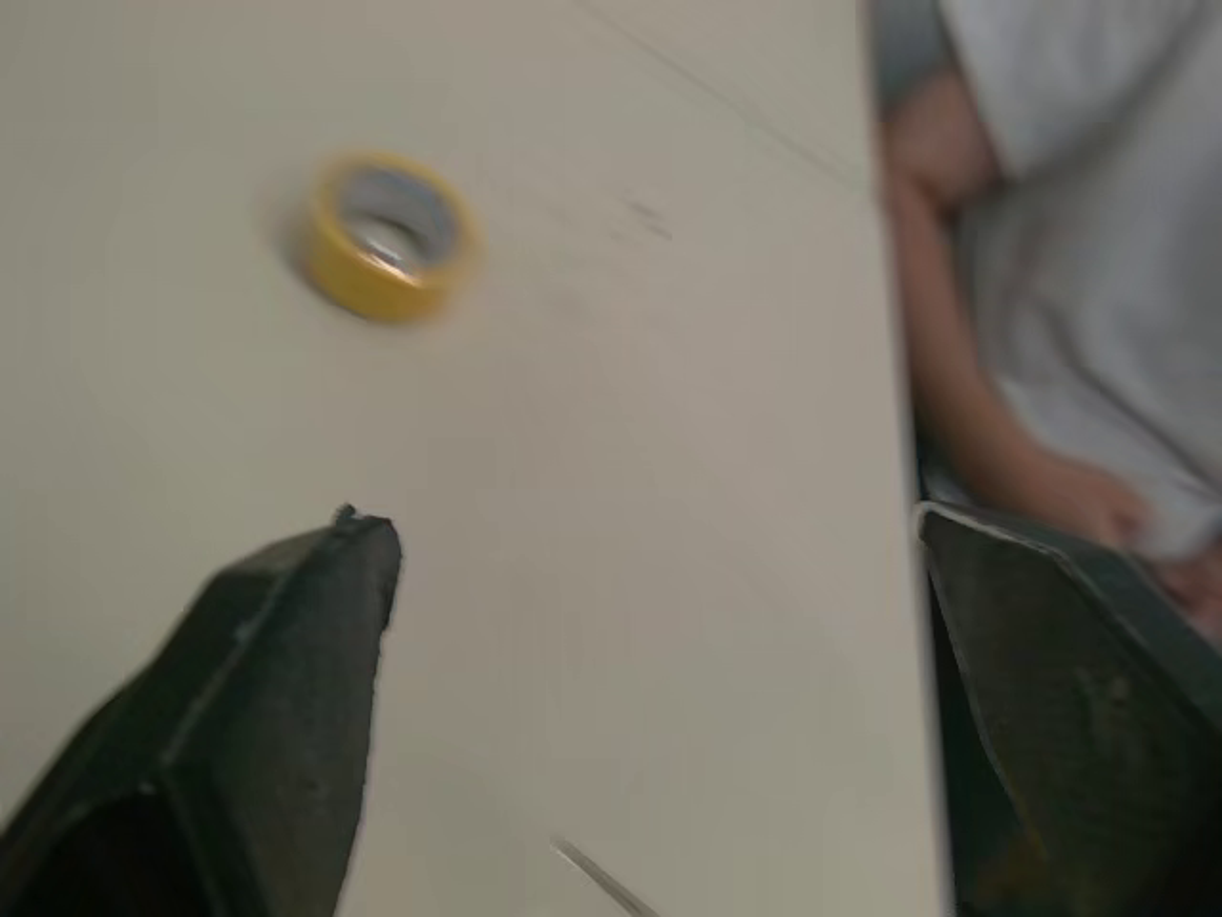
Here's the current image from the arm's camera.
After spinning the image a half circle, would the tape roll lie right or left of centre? Right
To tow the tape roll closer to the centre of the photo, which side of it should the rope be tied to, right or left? Right
